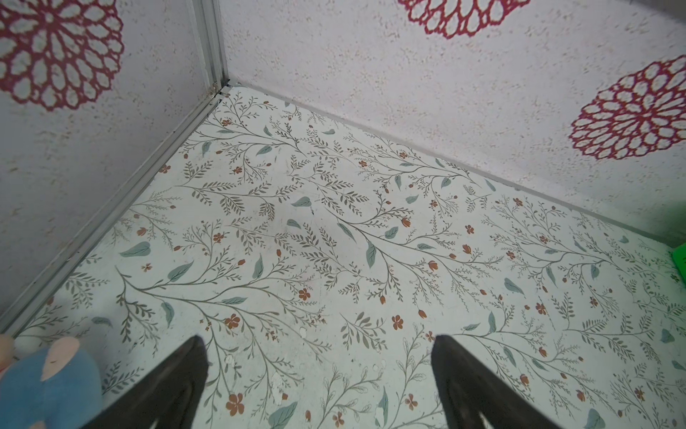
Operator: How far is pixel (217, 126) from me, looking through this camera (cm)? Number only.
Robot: 42.5
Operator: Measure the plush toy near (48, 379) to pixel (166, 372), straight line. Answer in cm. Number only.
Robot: 22.6
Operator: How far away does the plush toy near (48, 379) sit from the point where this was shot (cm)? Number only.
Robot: 19.2
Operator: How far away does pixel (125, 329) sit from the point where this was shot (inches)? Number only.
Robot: 10.2
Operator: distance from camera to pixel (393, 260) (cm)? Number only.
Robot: 35.3
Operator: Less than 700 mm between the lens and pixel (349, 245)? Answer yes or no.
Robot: Yes.
